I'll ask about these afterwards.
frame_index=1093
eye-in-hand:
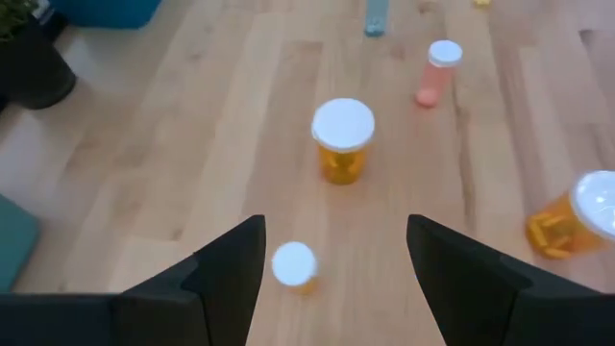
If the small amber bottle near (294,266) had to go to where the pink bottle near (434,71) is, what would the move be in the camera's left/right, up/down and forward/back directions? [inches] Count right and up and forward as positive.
(4.6, 5.7, 3.2)
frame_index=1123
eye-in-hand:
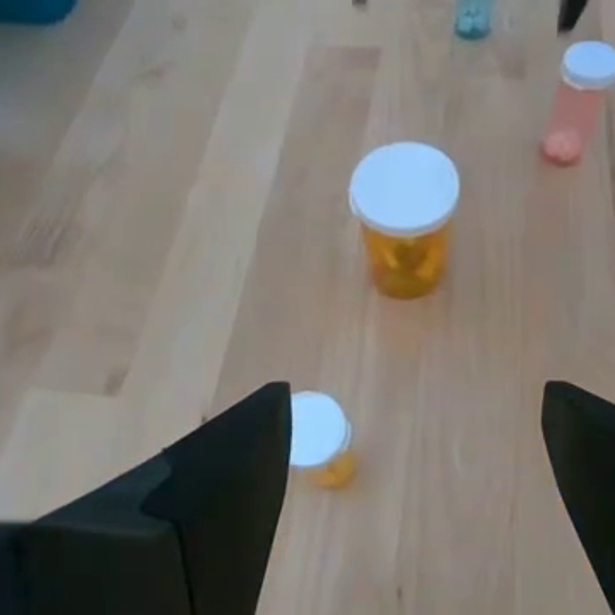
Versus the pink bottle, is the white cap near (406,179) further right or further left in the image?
left
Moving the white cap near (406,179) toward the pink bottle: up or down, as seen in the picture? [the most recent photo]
up
